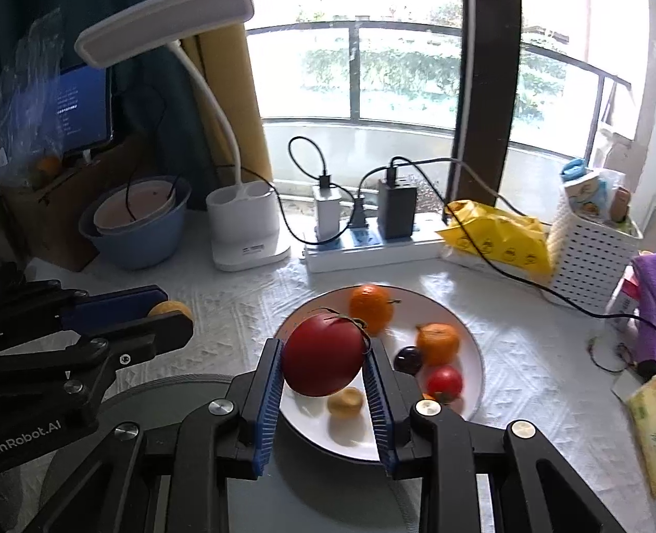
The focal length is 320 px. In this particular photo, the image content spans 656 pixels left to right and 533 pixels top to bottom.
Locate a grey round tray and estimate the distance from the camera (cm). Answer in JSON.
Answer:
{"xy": [316, 521], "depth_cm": 16.7}

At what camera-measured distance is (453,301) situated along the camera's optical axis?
0.33 metres

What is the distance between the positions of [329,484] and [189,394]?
0.14 metres

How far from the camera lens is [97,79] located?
1.221ft

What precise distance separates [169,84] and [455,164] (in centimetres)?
42.2

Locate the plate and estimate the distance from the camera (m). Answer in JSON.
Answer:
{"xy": [476, 365], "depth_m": 0.236}

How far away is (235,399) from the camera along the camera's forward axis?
0.08 meters

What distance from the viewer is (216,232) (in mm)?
403

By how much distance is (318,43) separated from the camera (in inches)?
16.29

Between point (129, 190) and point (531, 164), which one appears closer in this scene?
point (129, 190)

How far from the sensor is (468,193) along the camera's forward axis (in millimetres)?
417

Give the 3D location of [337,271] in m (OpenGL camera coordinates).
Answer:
(0.011, -0.006, -0.380)

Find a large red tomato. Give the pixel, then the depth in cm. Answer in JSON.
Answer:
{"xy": [323, 362], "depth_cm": 10.6}

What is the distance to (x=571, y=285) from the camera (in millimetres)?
289

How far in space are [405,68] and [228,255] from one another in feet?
1.23

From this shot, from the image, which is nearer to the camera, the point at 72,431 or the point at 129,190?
the point at 72,431

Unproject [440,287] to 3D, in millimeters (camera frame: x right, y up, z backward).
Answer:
(129, -24, -350)

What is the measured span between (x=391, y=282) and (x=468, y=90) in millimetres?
271

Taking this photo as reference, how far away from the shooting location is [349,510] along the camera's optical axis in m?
0.17
